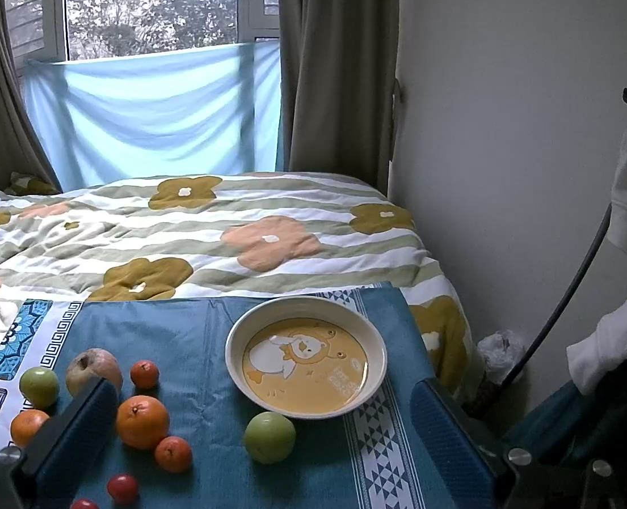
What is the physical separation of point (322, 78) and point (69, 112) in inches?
48.35

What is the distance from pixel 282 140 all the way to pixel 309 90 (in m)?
0.292

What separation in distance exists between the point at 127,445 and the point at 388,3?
170.3 centimetres

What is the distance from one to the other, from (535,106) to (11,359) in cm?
122.5

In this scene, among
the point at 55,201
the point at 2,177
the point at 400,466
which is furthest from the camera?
the point at 2,177

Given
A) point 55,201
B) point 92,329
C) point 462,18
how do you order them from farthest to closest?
1. point 55,201
2. point 462,18
3. point 92,329

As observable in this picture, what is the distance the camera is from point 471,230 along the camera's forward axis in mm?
1063

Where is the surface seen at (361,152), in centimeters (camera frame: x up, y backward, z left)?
(48.6, -160.5, -23.8)

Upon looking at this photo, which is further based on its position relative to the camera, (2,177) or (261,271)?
(2,177)

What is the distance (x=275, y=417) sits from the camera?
31.9 cm

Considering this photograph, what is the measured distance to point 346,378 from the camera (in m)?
0.417

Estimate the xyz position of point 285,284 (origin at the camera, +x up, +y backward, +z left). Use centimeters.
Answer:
(-7.7, -88.7, 7.2)

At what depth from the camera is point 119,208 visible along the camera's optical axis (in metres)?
1.149

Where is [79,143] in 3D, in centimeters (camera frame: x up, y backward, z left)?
(59.6, -140.1, 114.5)

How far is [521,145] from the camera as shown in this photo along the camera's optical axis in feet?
2.619

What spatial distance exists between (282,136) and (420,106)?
0.657 m

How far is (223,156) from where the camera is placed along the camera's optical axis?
5.423ft

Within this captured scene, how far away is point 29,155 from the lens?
1264 millimetres

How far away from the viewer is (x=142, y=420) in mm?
292

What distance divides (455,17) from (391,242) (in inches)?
33.14

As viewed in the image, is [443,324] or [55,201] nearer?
[443,324]

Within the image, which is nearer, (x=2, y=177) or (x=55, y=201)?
(x=55, y=201)

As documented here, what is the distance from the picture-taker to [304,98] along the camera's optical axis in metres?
1.421
